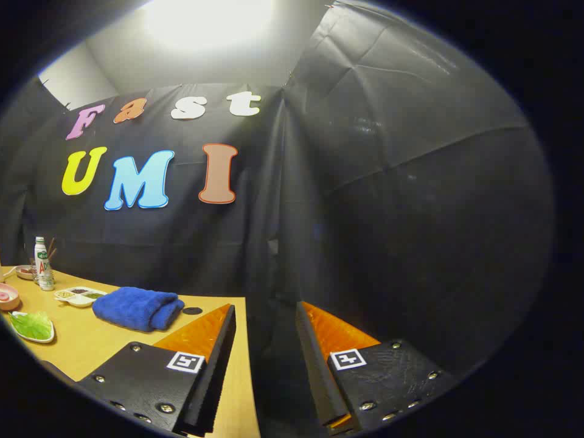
Looking through the camera, point (164, 132) is about 633 millimeters away.
The picture puts point (338, 337) at a depth of 80 millimeters.
Looking through the camera, point (326, 342) is about 76 millimeters away.
Relative to the camera, point (225, 152) sits at a depth of 696 millimeters.
Out of point (336, 339) and point (222, 156), closest to the camera is point (336, 339).
Point (338, 337) and point (117, 132) are 1115 millimeters apart.
Measured from the camera, point (117, 132) is 575 millimeters away.
